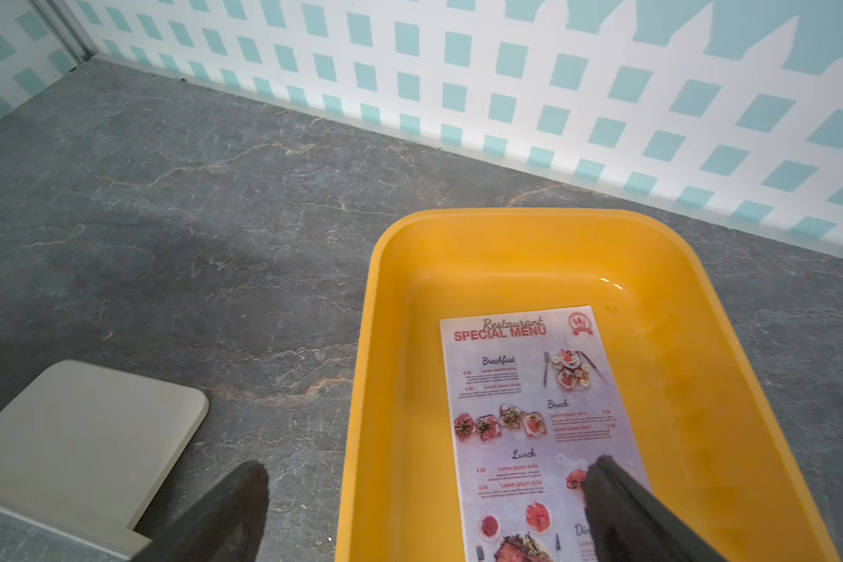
Question: Operator question: is the SPECIAL MENU sheet at (526, 422) on the right of the gripper?
Options: No | Yes
Answer: Yes

Question: Determine if the end effector, advanced 10 in along its pointing direction, would still be short of the yellow tray at (735, 422).
Options: Yes | No
Answer: No

Question: From the fingertips, how far forward (along the gripper axis) is the SPECIAL MENU sheet at (526, 422)?
Options: 5.4 in | 1.2 in | 0.6 in | 2.6 in
Answer: 5.4 in

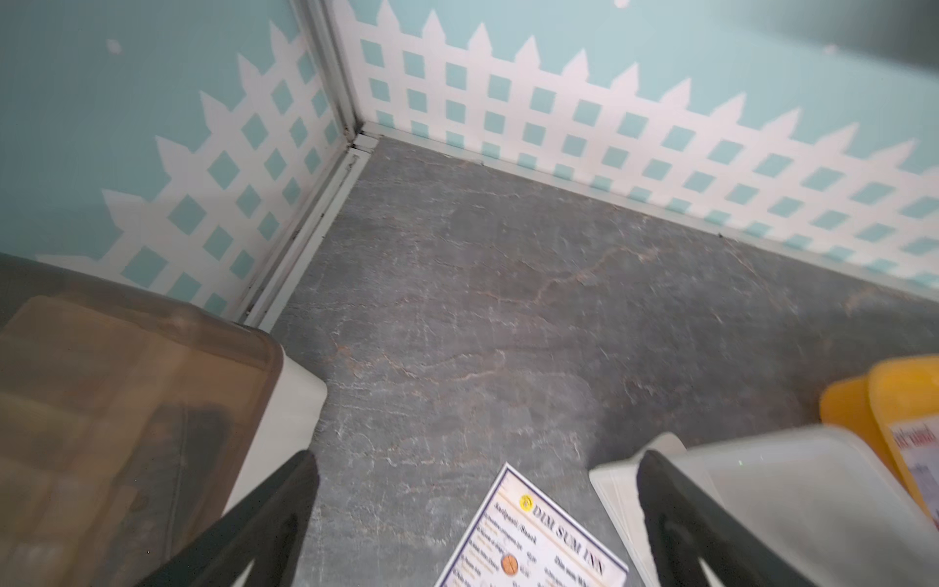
Question: Operator question: is the white menu holder at (788, 498) on the right of the gripper?
Options: Yes | No
Answer: Yes

Question: Determine if the end effector, advanced 5.1 in along its pointing direction, would still be short of the white menu holder at (788, 498).
Options: No | Yes
Answer: No

